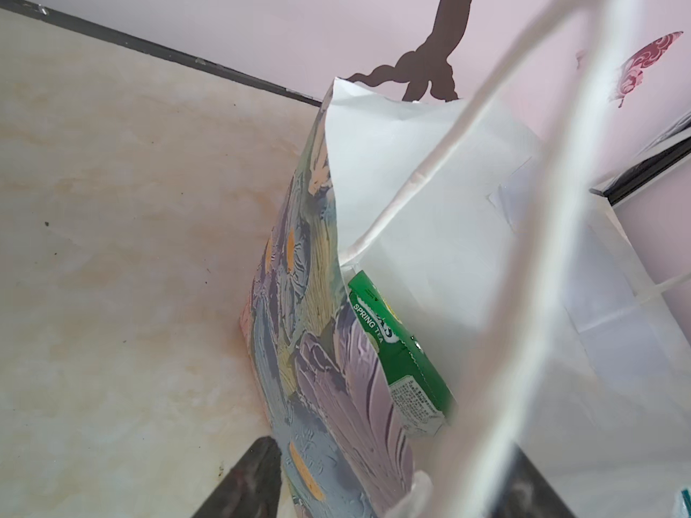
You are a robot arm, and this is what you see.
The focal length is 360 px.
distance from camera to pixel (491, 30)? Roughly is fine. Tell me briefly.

Approximately 527 mm.

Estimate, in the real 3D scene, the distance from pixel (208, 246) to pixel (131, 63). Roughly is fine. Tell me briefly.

Around 252 mm.

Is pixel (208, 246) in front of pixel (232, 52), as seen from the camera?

Yes

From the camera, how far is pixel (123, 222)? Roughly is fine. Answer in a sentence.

Its depth is about 368 mm.

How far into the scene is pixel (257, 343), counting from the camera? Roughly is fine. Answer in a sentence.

Its depth is about 227 mm.

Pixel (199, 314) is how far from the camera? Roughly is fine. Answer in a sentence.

The depth is 353 mm.

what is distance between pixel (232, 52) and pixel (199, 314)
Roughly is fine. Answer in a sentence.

My estimate is 366 mm.

